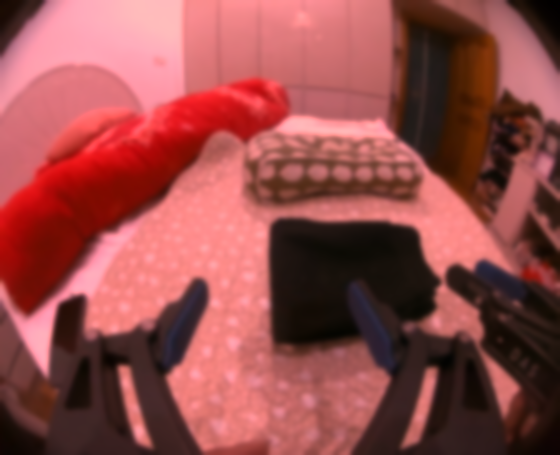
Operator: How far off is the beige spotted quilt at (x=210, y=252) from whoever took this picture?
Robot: 0.333 m
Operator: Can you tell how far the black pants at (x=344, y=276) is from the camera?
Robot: 0.230 m
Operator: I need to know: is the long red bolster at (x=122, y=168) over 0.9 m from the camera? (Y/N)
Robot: N
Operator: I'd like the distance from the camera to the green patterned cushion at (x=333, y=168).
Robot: 0.409 m
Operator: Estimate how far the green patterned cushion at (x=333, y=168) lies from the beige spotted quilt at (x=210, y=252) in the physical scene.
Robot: 0.280 m
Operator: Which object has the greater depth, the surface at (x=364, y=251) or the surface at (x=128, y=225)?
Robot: The surface at (x=128, y=225)
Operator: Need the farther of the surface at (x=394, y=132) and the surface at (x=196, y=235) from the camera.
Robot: The surface at (x=394, y=132)
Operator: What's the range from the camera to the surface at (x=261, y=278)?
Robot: 0.289 m
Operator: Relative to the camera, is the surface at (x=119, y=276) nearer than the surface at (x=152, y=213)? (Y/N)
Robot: Y
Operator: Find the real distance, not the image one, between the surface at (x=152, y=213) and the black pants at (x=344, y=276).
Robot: 0.390 m
